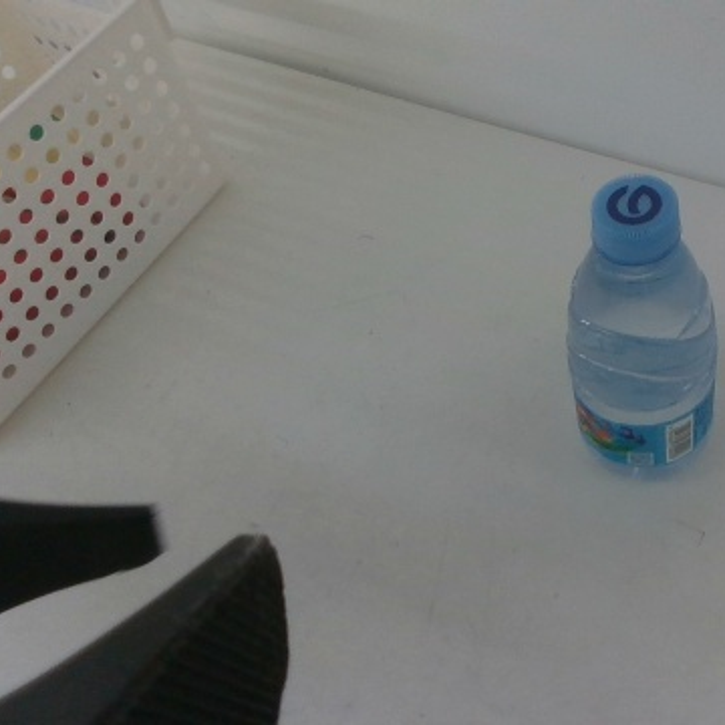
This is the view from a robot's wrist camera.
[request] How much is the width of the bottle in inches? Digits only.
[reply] 2.3
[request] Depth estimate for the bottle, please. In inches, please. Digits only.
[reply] 13.7
